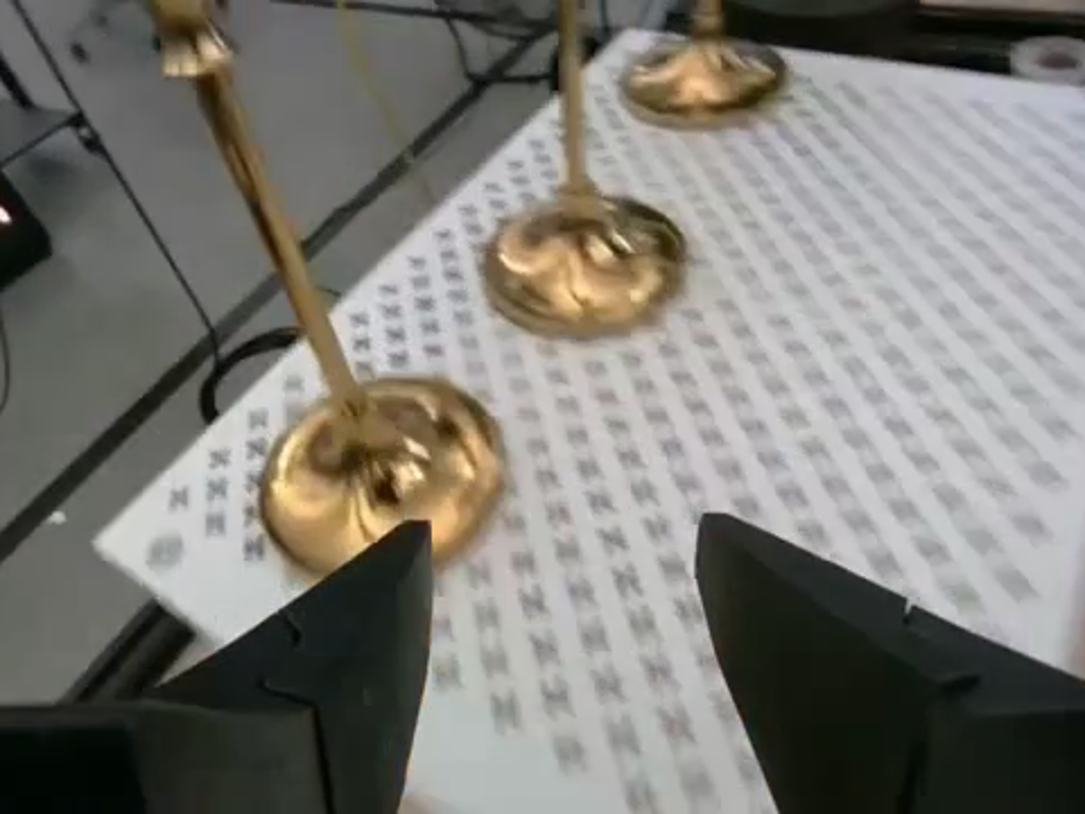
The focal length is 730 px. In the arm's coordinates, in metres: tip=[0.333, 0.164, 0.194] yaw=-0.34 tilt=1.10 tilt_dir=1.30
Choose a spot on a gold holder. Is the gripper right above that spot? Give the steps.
Gold holder: pixel (387, 460)
Spot straight below the gripper: (580, 701)
Gap right in the image ≈ -0.042 m
Gap up in the image ≈ 0.054 m
Image right, in the arm's axes = (cos(yaw), sin(yaw)) = (cos(-0.34), sin(-0.34)) = (0.943, -0.333)
Image up, in the arm's axes = (-sin(yaw), cos(yaw)) = (0.333, 0.943)
Move = gap right * image right + gap up * image up = -0.042 * (0.943, -0.333) + 0.054 * (0.333, 0.943) = (-0.022, 0.065) m
New position = tip + move = (0.333, 0.164) + (-0.022, 0.065) = (0.311, 0.229) m
Length of the move = sqrt((-0.022)^2 + 0.065^2) = 0.069 m
Lined up (within 0.02 m)? 0.069 >= 0.02, so no
